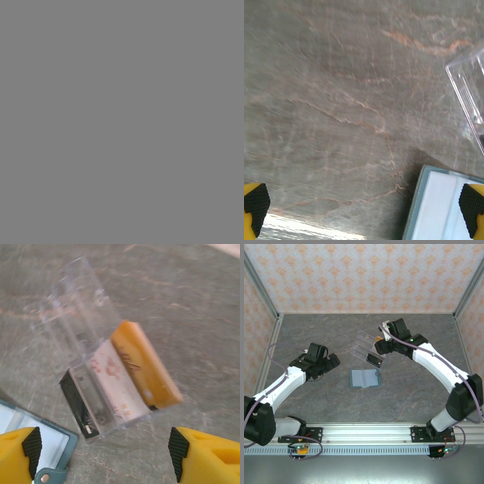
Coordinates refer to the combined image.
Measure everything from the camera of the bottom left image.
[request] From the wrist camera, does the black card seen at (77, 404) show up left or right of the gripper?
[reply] Left.
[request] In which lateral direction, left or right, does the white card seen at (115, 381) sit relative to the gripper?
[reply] Right.
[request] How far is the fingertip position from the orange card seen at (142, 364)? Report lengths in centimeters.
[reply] Approximately 10.8 centimetres.
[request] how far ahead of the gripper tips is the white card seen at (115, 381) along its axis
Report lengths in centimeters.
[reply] Approximately 11.3 centimetres.
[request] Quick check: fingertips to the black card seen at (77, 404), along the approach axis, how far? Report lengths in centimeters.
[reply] Approximately 12.9 centimetres.
